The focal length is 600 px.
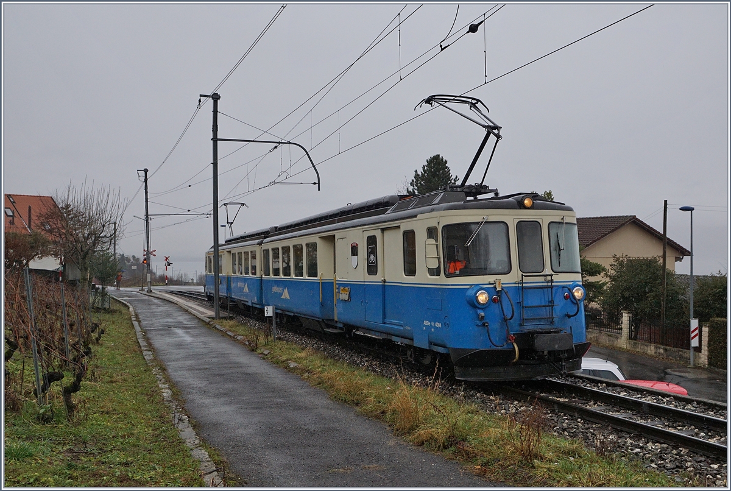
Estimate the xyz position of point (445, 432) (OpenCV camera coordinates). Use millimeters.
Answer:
(840, 1957, 6297)

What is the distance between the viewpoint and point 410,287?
399 inches

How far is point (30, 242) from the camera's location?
26062mm

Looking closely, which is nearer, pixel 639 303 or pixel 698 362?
pixel 698 362

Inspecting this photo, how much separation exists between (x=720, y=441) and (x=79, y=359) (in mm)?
7822

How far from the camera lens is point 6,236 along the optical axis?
24719 millimetres

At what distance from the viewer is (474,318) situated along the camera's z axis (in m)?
8.73

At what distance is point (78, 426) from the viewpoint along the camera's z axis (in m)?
6.63

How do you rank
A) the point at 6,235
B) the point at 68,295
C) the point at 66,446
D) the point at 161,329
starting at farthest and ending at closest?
the point at 6,235
the point at 161,329
the point at 68,295
the point at 66,446

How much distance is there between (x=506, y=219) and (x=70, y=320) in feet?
30.9

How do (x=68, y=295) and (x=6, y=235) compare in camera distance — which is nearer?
(x=68, y=295)

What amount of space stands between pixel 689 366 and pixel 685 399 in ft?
50.5

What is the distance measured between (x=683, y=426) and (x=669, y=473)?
173 cm

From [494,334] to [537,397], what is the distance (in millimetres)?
1040

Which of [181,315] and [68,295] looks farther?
[181,315]

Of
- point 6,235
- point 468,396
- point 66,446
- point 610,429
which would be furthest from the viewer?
point 6,235

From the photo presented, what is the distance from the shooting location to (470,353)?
868 cm

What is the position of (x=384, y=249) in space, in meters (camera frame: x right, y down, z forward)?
(0.34, 0.07, 11.12)

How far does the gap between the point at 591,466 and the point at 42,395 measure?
5848mm

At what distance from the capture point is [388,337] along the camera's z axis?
1121 cm

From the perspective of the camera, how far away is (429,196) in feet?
33.0

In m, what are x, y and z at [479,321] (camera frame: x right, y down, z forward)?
(1.66, 1.11, 8.73)

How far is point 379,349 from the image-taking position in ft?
43.1
